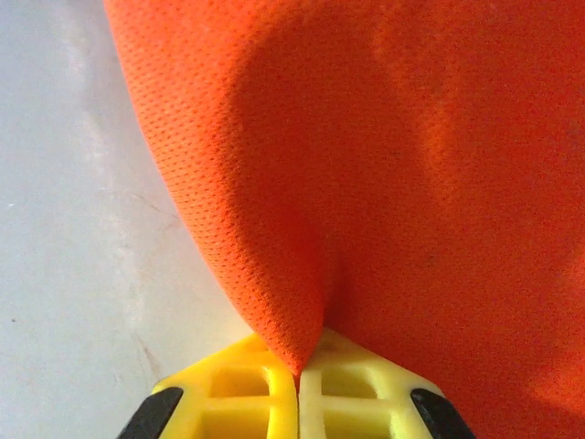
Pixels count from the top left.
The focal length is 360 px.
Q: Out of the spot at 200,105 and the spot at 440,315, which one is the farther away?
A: spot at 440,315
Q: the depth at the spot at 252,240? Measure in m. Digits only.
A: 0.069
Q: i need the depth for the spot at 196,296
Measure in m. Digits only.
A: 0.095
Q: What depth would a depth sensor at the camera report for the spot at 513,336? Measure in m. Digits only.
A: 0.095
